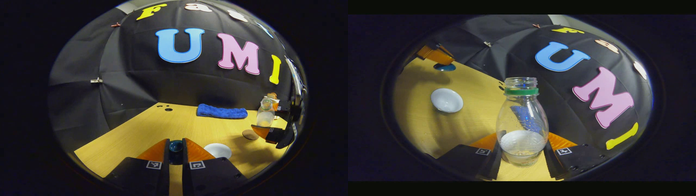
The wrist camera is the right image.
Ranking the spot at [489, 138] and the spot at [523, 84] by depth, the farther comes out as the spot at [489, 138].
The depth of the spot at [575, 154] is 6cm.
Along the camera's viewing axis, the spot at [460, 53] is 50cm out.
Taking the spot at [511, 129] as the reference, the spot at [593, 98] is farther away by 30cm.
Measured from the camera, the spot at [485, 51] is 47cm away.
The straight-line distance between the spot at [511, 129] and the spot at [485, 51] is 61cm.
